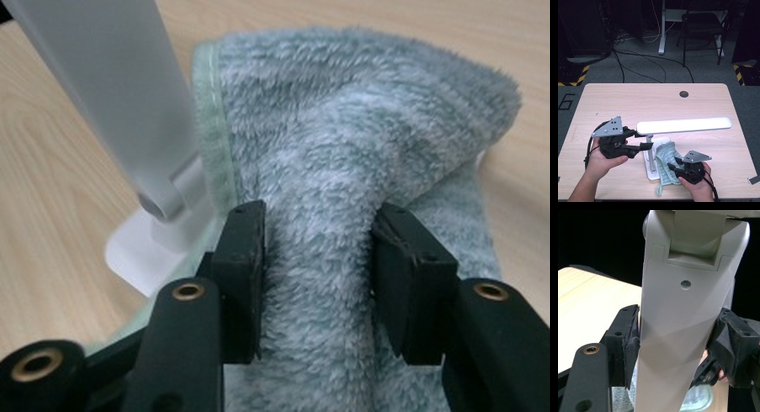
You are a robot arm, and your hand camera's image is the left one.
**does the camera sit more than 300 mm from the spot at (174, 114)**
nope

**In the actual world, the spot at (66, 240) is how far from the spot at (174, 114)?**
104 mm

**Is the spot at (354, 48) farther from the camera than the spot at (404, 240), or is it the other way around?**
the spot at (354, 48)

